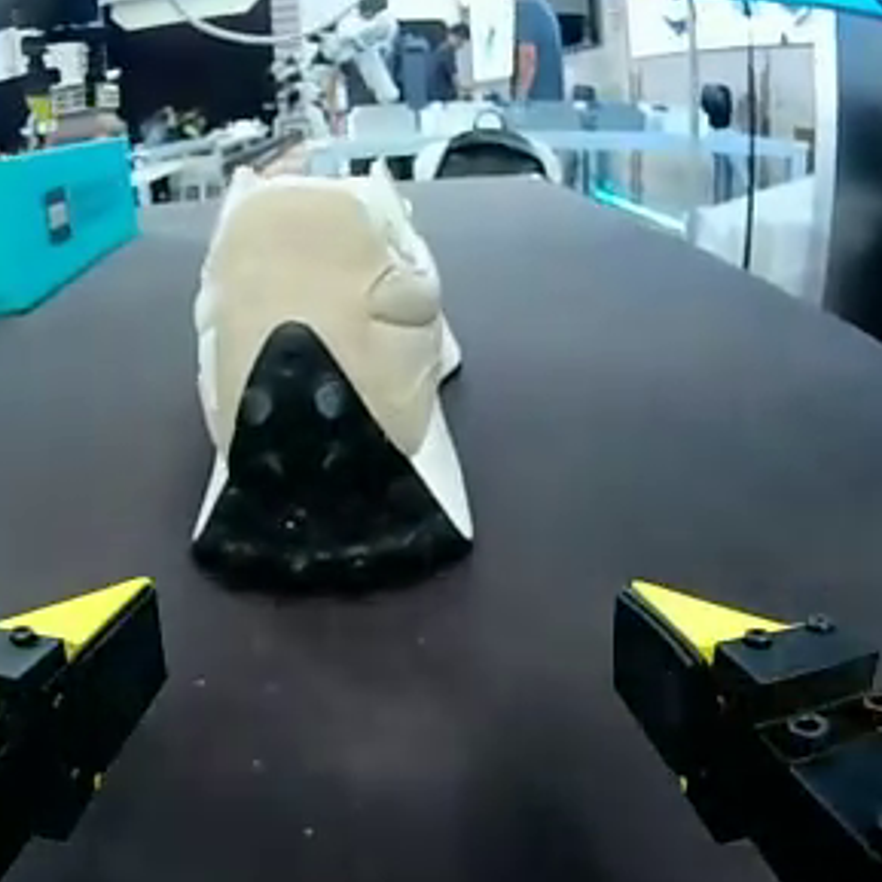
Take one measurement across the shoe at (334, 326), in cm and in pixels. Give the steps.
Actual span ≈ 11.9 cm
Edge pixels: (334, 175), (334, 581)
Apparent span = 581 - 175 = 406 px
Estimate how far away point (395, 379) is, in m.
0.184
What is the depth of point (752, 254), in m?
1.806
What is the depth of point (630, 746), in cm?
12.9
